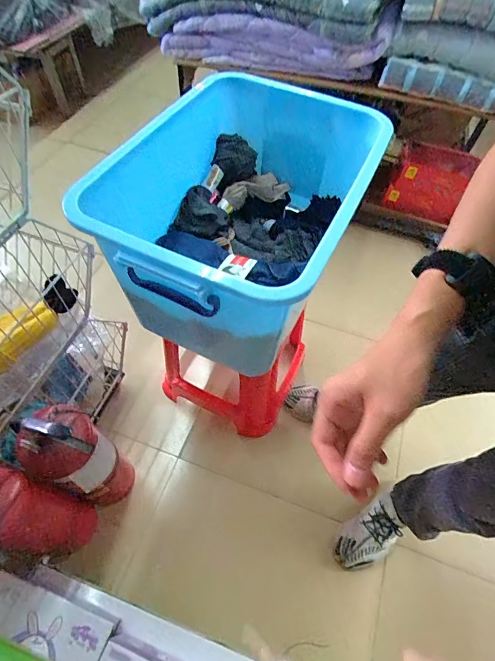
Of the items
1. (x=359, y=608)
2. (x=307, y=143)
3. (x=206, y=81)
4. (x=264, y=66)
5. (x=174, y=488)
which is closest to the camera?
(x=206, y=81)

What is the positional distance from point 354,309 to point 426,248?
1.365 feet

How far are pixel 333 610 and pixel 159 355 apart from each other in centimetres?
79.9

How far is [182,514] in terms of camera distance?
971 mm

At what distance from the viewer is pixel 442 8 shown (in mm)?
906

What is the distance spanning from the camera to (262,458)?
1.029 meters

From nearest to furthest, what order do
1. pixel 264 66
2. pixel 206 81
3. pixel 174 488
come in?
pixel 206 81 < pixel 174 488 < pixel 264 66

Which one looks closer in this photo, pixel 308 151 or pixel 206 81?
pixel 206 81

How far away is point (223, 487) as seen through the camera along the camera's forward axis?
1005 millimetres

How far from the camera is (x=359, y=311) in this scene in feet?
4.271

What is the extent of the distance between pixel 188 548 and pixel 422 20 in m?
1.469

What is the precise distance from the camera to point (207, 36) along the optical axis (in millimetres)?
1110

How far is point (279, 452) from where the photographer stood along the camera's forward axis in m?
1.033

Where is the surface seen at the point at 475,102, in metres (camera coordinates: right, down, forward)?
(0.626, -0.626, 1.008)

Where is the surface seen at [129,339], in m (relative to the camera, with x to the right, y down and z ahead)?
(-0.359, 0.027, 1.119)

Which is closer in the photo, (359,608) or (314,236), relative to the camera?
(314,236)

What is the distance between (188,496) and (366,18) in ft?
4.317

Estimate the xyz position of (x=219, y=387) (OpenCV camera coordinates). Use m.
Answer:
(-0.084, 0.174, 1.111)

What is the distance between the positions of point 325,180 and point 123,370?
0.754m

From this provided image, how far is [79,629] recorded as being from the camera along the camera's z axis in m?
0.650

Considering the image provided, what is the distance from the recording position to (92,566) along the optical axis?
0.882 metres

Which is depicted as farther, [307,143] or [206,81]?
[307,143]

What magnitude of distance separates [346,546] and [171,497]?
0.459 metres
